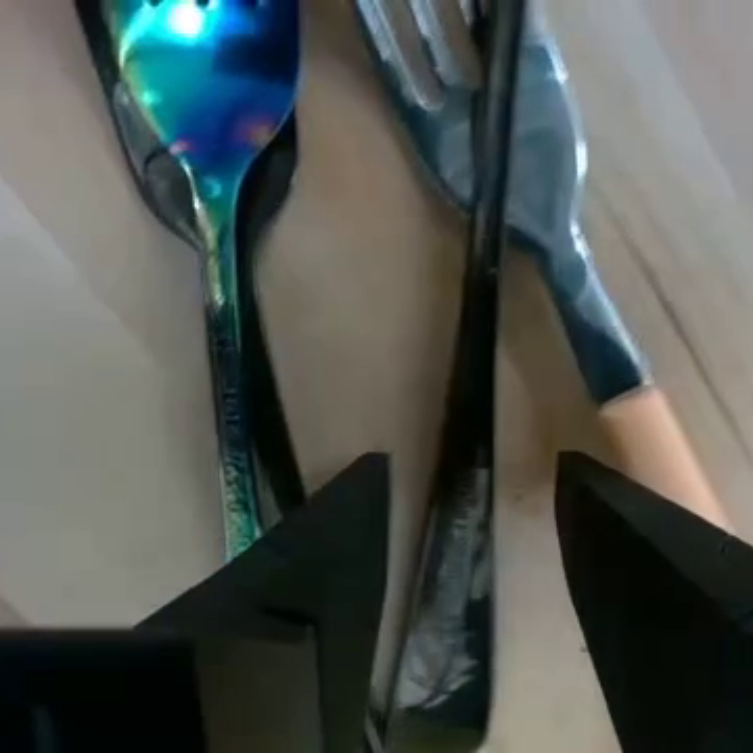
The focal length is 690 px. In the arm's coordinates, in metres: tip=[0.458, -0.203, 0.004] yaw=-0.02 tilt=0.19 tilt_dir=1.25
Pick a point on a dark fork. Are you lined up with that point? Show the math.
Dark fork: at (475, 314)
Where the gripper would land: (490, 490)
Offset right in the image ≈ -0.004 m
Offset up in the image ≈ 0.028 m
Image right, in the arm's axes = (cos(yaw), sin(yaw)) = (cos(-0.02), sin(-0.02)) = (1.000, -0.020)
Image up, in the arm's axes = (-sin(yaw), cos(yaw)) = (0.020, 1.000)
Move = offset right * image right + offset up * image up = -0.004 * (1.000, -0.020) + 0.028 * (0.020, 1.000) = (-0.003, 0.028) m
Goal = tip + move = (0.458, -0.203) + (-0.003, 0.028) = (0.455, -0.175) m
Distance to move = sqrt((-0.003)^2 + 0.028^2) = 0.028 m
Lined up (within 0.02 m)? 0.028 >= 0.02, so no
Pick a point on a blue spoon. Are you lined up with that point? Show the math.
Blue spoon: at (210, 126)
Where the gripper would land: (490, 490)
Offset right in the image ≈ -0.040 m
Offset up in the image ≈ 0.053 m
Image right, in the arm's axes = (cos(yaw), sin(yaw)) = (cos(-0.02), sin(-0.02)) = (1.000, -0.020)
Image up, in the arm's axes = (-sin(yaw), cos(yaw)) = (0.020, 1.000)
Move = offset right * image right + offset up * image up = -0.040 * (1.000, -0.020) + 0.053 * (0.020, 1.000) = (-0.039, 0.054) m
Goal = tip + move = (0.458, -0.203) + (-0.039, 0.054) = (0.419, -0.149) m
Distance to move = sqrt((-0.039)^2 + 0.054^2) = 0.067 m
Lined up (within 0.02 m)? 0.067 >= 0.02, so no
